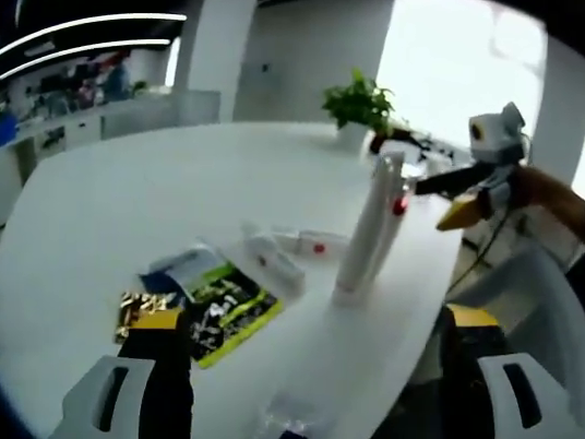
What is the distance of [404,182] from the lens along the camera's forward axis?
0.22 metres

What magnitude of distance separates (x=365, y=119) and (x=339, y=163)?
30.4cm

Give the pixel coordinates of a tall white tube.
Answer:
[365, 236]

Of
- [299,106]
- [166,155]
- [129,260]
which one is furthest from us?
[299,106]

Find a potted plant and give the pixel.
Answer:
[357, 107]

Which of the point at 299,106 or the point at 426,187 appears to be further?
the point at 299,106

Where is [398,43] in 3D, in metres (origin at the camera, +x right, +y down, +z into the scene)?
(1.072, -1.830, 1.699)

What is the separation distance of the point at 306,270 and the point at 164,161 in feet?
1.70

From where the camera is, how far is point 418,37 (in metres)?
1.54

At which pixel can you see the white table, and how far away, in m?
(133, 205), 0.365 m

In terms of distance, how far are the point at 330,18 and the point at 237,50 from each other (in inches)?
46.85

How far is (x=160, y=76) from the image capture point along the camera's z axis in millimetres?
3599

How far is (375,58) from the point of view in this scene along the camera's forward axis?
1921 millimetres

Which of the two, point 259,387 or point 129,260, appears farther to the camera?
point 129,260

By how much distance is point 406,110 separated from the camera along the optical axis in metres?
1.96

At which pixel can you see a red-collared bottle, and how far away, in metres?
(401, 205), 0.228 metres

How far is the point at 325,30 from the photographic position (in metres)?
2.07

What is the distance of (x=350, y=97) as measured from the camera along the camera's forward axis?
918 mm

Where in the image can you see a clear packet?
(288,437)

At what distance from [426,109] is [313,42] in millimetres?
1576

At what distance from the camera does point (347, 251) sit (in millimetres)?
231

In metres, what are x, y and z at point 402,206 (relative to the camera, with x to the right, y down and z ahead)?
(0.117, -0.013, 0.228)
